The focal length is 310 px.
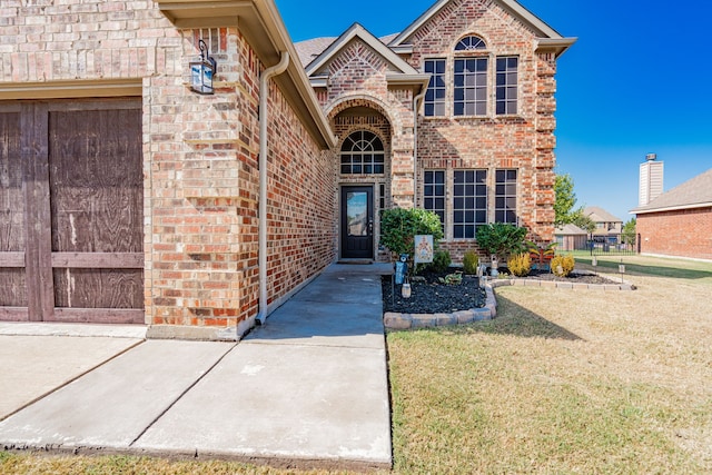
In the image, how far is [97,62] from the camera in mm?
3041

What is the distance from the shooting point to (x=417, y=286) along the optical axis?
20.0 ft

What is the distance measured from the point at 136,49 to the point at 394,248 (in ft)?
17.3

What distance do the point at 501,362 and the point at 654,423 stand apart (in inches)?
40.9

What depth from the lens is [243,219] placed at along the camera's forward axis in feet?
10.4

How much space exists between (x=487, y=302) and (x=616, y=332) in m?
1.52

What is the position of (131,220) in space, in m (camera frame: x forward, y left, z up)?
(3.30, 2.39, 0.18)

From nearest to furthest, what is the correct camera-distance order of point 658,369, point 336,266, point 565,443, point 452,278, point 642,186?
point 565,443
point 658,369
point 452,278
point 336,266
point 642,186

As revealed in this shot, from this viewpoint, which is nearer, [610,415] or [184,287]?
[610,415]

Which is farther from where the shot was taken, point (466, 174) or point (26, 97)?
point (466, 174)

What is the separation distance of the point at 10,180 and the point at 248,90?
2.76 meters

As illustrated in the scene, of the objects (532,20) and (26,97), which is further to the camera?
(532,20)

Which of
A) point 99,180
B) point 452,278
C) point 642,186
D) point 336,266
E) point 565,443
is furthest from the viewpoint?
point 642,186

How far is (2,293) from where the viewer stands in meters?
3.40

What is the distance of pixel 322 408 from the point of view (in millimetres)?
1971

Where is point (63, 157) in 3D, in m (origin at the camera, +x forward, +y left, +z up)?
(3.31, 3.12, 0.86)

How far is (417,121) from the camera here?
378 inches

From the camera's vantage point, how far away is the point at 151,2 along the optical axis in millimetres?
2994

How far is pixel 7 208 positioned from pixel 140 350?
232 cm

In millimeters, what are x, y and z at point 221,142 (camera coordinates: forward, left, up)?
(3004, 1299, 917)

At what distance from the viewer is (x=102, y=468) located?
5.00ft

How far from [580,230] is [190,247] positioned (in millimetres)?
43948

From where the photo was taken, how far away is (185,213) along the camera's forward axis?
3072mm
